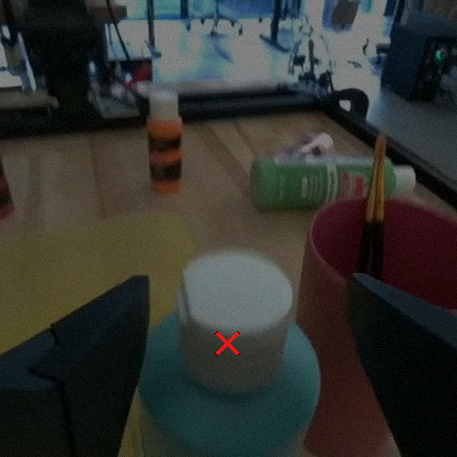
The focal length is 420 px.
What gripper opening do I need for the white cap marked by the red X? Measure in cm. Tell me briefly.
The breadth of the white cap marked by the red X is about 2.5 cm.
